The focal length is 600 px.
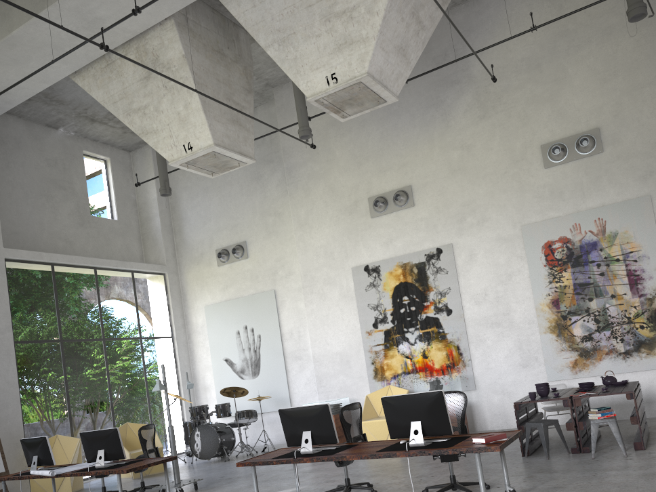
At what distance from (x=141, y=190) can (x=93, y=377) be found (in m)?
17.0

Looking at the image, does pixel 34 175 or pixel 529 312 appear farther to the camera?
pixel 34 175

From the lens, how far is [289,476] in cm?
943

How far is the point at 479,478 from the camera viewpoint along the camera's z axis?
5362mm

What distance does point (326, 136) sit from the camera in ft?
46.4

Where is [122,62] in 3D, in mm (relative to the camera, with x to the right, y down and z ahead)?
(-3688, -3257, 11236)

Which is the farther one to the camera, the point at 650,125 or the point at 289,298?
the point at 289,298

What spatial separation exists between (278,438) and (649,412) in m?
8.35

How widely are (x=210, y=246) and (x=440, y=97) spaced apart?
7.11 metres

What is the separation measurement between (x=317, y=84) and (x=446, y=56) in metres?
4.25

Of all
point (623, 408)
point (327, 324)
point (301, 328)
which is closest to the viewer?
point (623, 408)

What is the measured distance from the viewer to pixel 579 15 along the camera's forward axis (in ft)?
38.2

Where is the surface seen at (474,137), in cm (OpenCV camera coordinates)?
(294, -215, 1237)

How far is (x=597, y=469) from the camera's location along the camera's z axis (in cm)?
681

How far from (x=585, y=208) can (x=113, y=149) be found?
12193 millimetres

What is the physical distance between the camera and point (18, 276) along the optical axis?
101 feet

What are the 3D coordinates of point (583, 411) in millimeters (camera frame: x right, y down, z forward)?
(3788, 2433, 8586)

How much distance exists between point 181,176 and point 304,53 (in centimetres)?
811

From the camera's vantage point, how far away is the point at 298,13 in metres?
9.70

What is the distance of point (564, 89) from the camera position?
11611 mm

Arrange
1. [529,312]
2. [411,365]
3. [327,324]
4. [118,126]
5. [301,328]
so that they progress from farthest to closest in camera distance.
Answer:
[118,126] → [301,328] → [327,324] → [411,365] → [529,312]

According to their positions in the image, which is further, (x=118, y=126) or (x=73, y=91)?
(x=118, y=126)

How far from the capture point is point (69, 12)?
32.8 ft
